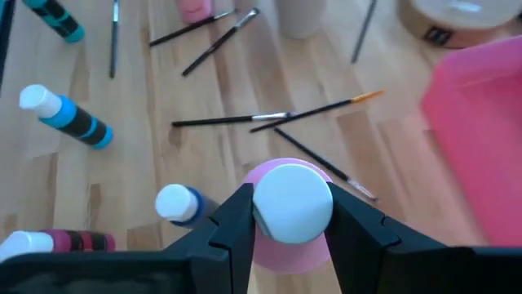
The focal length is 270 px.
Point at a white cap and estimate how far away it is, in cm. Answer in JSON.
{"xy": [38, 99], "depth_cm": 24.8}
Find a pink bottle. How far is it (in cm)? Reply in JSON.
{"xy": [287, 258], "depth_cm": 10.7}
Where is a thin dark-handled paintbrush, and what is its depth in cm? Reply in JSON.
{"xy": [214, 17], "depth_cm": 39.4}
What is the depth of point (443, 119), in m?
0.282
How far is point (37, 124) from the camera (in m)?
0.357
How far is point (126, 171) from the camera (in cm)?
32.1
